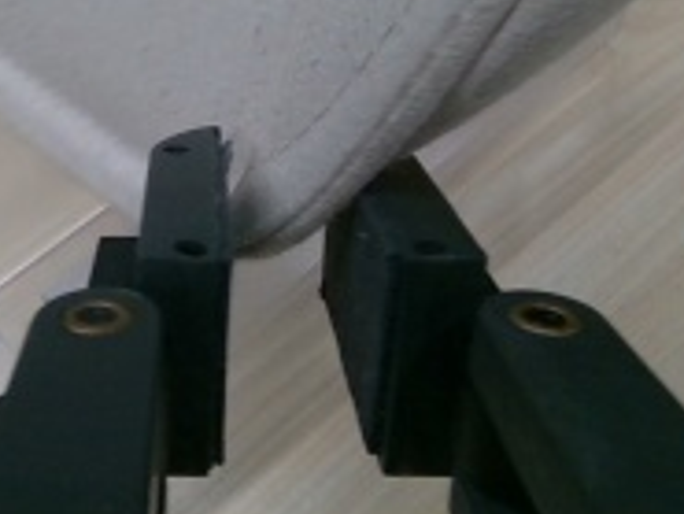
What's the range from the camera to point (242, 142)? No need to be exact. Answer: About 12 cm.
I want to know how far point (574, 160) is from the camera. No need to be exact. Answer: The camera is 24 cm from point (574, 160).
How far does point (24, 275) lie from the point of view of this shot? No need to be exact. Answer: Somewhere near 22 cm.
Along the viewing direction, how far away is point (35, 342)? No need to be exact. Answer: Estimated at 7 cm.
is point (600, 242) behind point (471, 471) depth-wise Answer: Yep.
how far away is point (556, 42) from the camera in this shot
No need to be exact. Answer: That's 9 cm.
